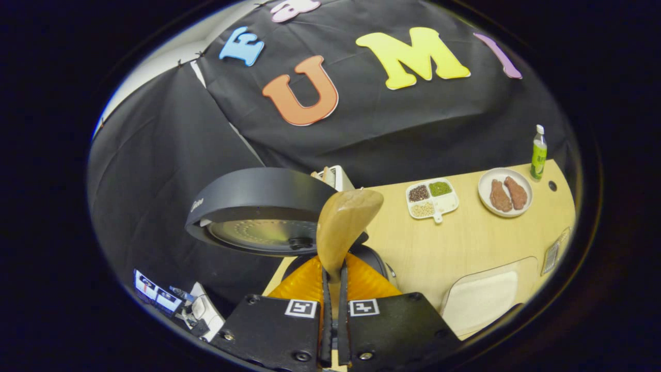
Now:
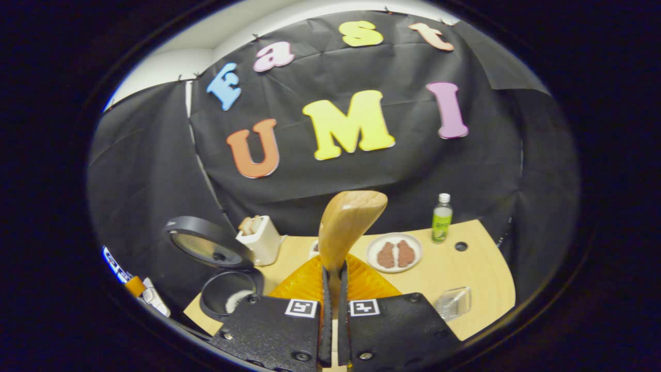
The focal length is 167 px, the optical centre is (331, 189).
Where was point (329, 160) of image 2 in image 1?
[404, 90]
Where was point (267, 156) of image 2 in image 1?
[322, 95]
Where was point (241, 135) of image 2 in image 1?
[281, 81]
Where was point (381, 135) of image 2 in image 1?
[455, 65]
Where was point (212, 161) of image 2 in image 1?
[248, 122]
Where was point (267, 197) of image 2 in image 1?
[329, 144]
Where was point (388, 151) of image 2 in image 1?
[467, 80]
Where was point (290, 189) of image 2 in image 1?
[363, 131]
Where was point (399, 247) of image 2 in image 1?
[508, 185]
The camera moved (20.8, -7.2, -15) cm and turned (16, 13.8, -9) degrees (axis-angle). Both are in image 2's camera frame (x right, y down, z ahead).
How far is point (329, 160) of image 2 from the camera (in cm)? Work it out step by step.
Match in image 1: (404, 90)
Lens distortion: too large to triangulate
Depth ~ 78.7 cm
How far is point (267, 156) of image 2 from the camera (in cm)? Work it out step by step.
Match in image 1: (322, 95)
Lens distortion: too large to triangulate
Depth ~ 82.3 cm
